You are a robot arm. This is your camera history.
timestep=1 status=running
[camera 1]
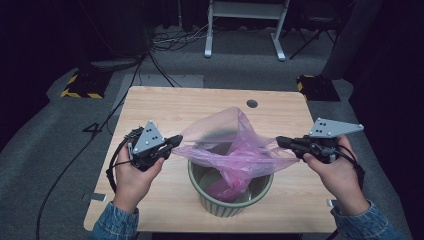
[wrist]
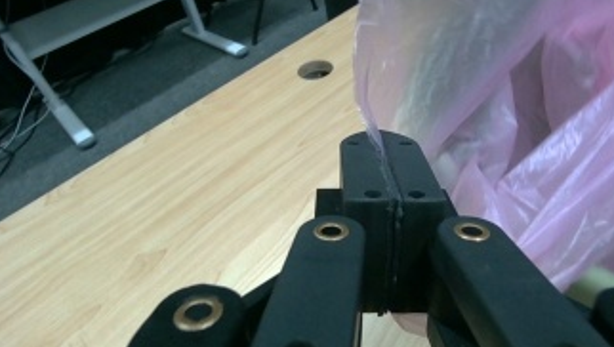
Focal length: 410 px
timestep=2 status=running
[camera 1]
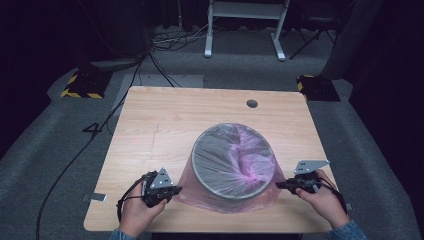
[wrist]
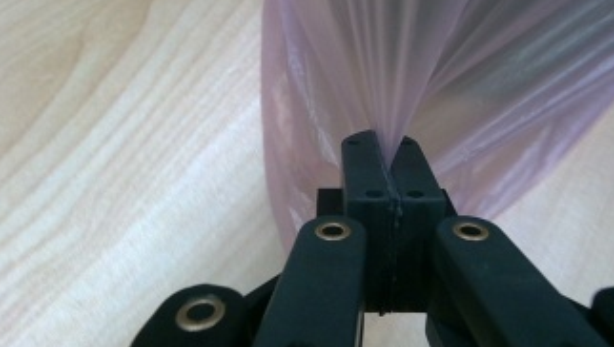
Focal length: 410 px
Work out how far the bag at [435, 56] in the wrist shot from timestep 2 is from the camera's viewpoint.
~139 mm.
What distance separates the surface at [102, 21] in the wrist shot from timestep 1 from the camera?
~1817 mm.
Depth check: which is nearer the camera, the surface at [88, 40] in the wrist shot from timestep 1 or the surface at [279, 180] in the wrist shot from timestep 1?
The surface at [279, 180] in the wrist shot from timestep 1.
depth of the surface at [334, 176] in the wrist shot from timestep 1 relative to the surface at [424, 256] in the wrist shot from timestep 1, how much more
~332 mm.
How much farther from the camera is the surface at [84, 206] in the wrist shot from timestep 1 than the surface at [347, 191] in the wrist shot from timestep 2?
366 mm.
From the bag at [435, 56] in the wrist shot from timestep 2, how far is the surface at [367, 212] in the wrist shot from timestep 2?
~81 mm.
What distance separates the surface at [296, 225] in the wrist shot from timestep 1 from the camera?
~382 mm.
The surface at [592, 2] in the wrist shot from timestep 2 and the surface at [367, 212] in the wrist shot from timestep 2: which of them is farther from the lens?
The surface at [592, 2] in the wrist shot from timestep 2.
